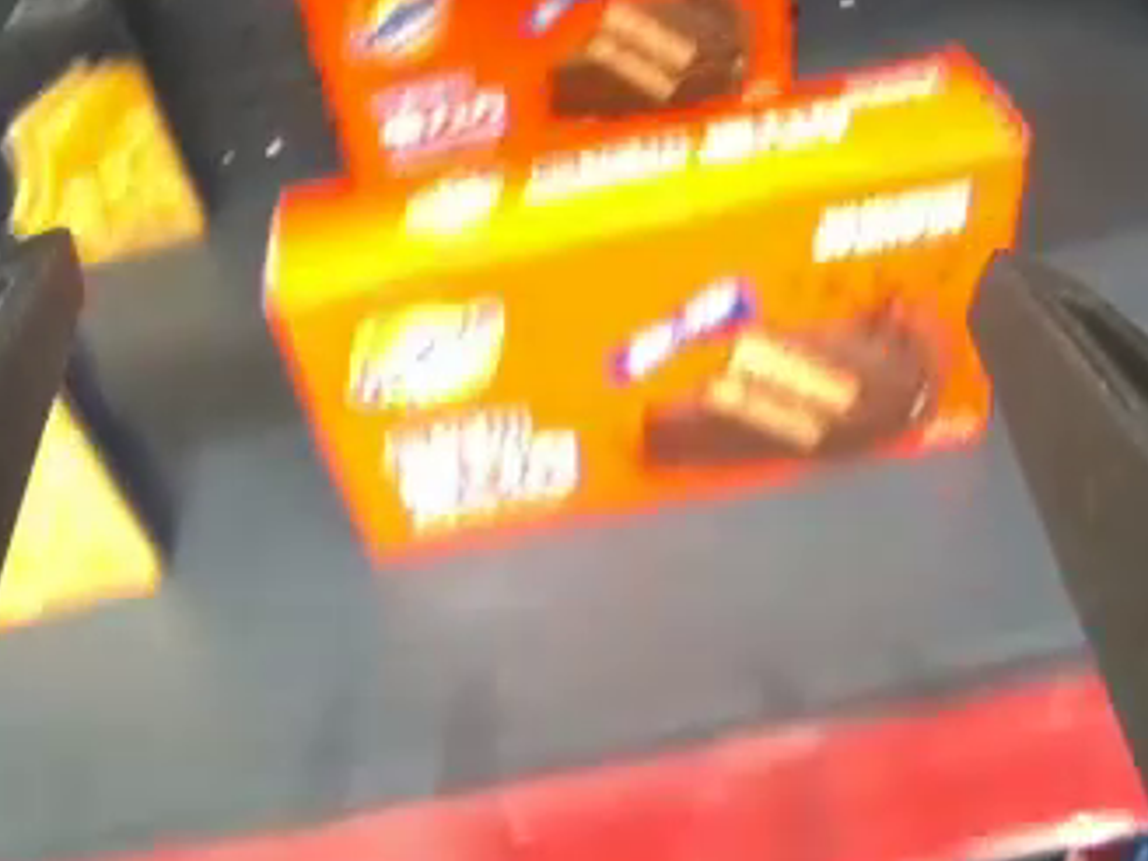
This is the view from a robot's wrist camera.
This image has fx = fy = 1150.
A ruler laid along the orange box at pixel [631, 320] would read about 17.1 cm.
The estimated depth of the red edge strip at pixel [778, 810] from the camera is 26.5 cm.
